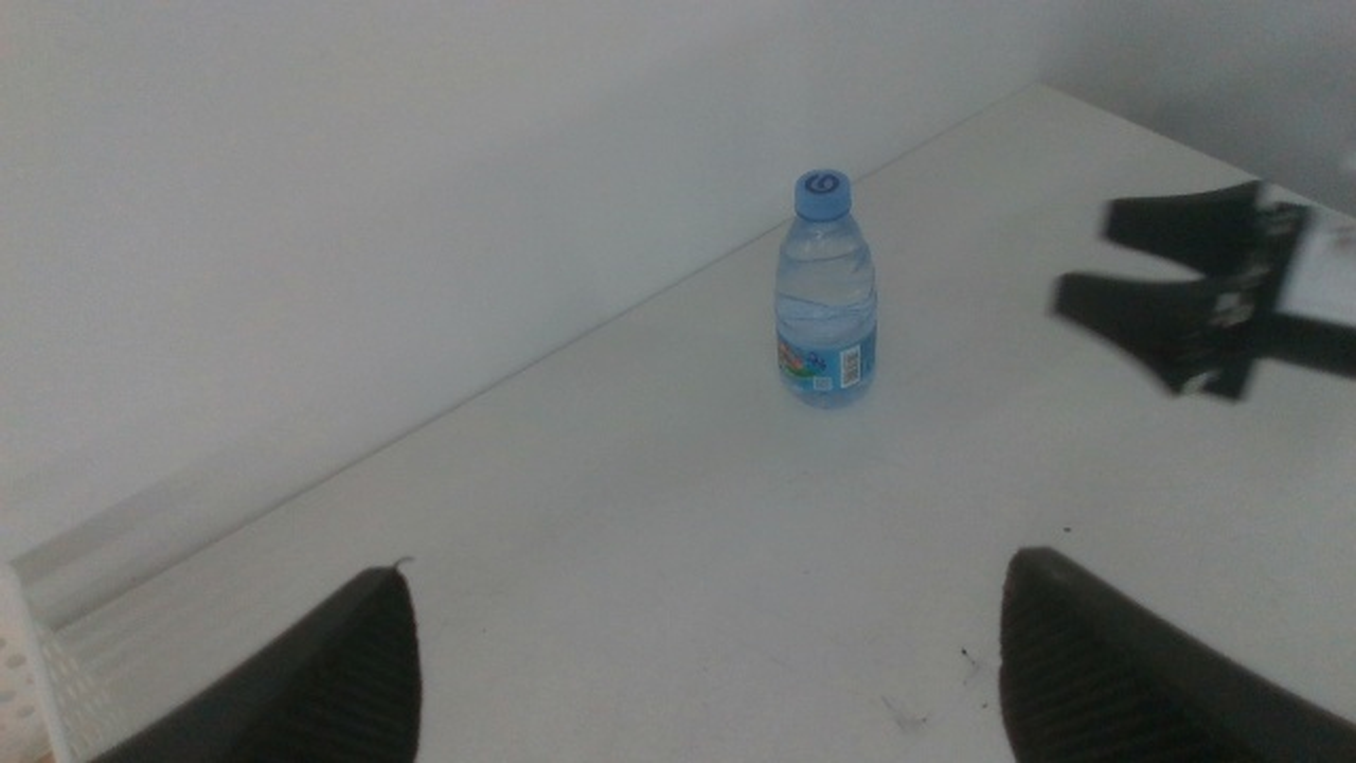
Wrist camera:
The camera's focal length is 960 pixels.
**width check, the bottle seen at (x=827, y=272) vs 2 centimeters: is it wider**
yes

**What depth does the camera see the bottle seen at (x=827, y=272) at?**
56.1 centimeters

